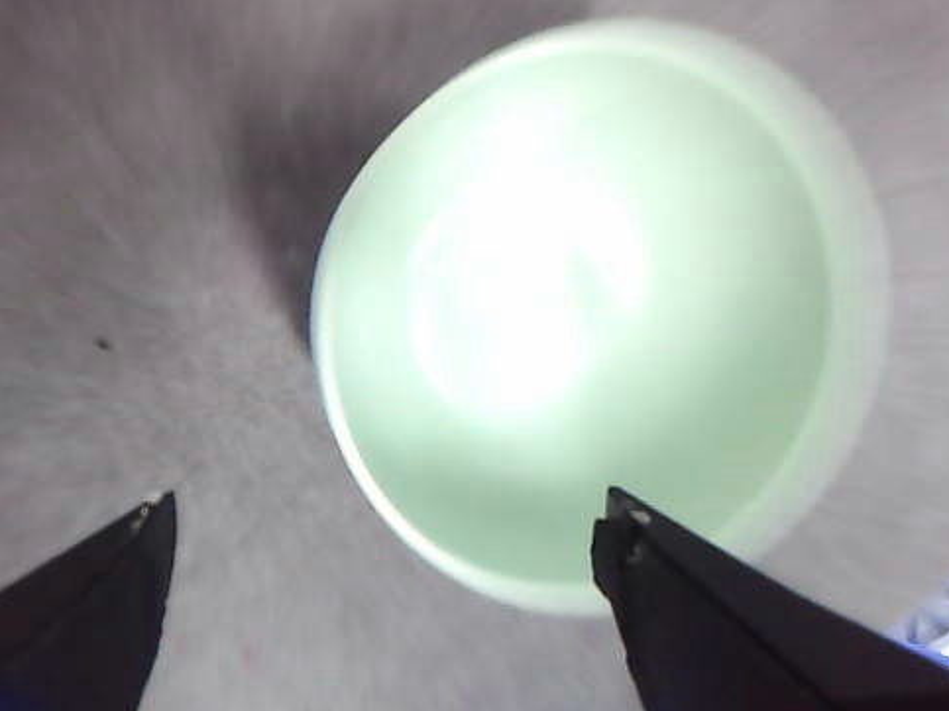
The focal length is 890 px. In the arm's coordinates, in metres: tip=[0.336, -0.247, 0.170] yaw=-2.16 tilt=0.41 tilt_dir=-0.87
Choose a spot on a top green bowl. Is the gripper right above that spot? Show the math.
Top green bowl: at (592, 311)
Going straight down, the gripper lands at: (330, 442)
Gap right in the picture ≈ 0.086 m
Gap up in the picture ≈ 0.043 m
Picture right, in the arm's axes = (cos(yaw), sin(yaw)) = (cos(-2.16), sin(-2.16)) = (-0.556, -0.831)
Picture up, in the arm's axes = (-sin(yaw), cos(yaw)) = (0.831, -0.556)
Move = gap right × picture right + gap up × picture up = 0.086 × (-0.556, -0.831) + 0.043 × (0.831, -0.556) = (-0.012, -0.095) m
New position = tip + move = (0.336, -0.247) + (-0.012, -0.095) = (0.324, -0.342) m
Length of the move = √((-0.012)² + (-0.095)²) = 0.096 m
Lined up (within 0.02 m)? 0.096 ≥ 0.02, so no
